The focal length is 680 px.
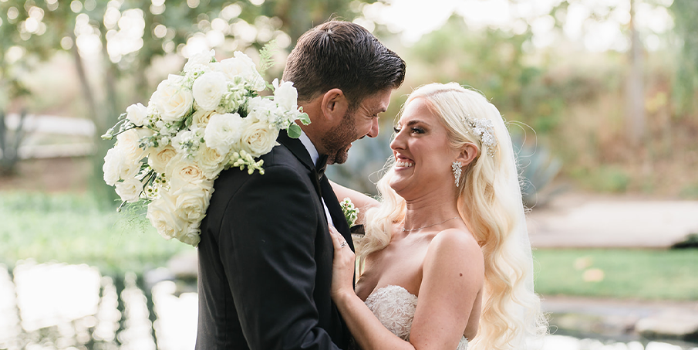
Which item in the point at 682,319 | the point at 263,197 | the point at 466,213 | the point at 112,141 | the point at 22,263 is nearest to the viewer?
the point at 263,197

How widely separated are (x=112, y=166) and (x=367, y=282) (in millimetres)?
1104

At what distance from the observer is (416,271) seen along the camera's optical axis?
7.99 ft

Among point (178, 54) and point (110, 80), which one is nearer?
point (178, 54)

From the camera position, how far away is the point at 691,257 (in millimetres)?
8797

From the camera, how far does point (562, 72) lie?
19944mm

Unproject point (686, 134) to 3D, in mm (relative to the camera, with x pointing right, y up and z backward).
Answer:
(8961, 1088, -18277)

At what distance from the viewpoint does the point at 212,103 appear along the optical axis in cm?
184

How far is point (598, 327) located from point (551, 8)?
1259cm

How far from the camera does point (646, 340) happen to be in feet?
20.5

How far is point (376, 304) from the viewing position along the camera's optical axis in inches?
94.9

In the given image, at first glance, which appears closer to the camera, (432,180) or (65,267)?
(432,180)

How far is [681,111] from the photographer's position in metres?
18.2

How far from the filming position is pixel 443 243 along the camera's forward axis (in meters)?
2.31

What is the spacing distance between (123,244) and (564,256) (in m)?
6.49

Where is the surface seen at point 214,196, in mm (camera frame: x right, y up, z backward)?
(-369, -59, -1864)

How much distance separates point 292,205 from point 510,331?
1327mm

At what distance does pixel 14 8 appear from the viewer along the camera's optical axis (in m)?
11.0

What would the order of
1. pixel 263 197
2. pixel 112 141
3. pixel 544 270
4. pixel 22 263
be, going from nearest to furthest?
pixel 263 197, pixel 544 270, pixel 22 263, pixel 112 141

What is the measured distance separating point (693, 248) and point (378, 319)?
855cm

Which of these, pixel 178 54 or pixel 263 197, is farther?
pixel 178 54

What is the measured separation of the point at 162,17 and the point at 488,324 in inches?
297

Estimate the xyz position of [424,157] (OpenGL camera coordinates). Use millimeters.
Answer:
(282, 66, -2553)
